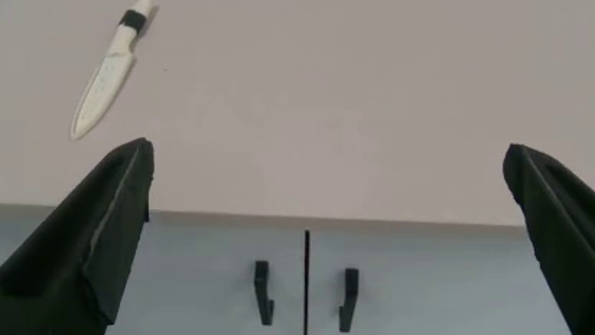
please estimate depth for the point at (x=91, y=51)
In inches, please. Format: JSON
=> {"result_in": 18.1}
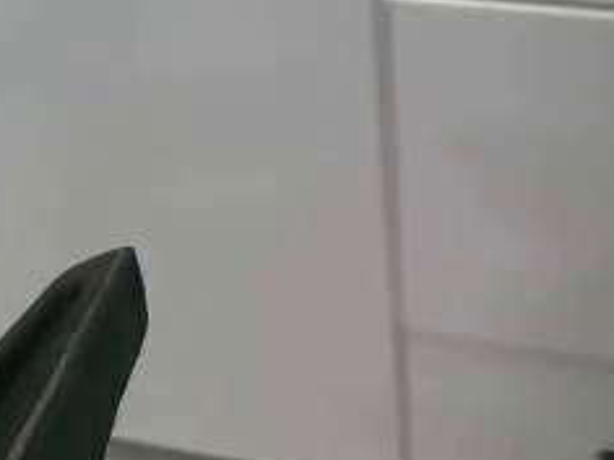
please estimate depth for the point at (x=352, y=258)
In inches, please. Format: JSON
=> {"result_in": 18.4}
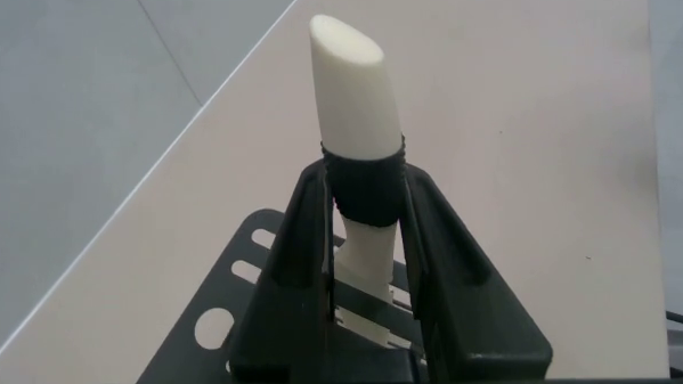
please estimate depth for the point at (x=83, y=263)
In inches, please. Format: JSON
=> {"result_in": 17.4}
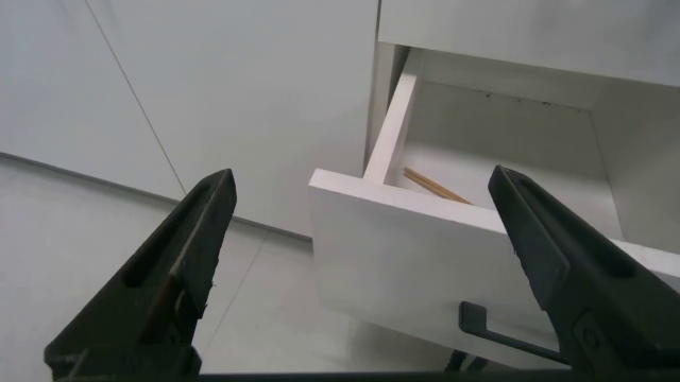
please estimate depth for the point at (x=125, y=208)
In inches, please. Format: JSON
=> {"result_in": 37.9}
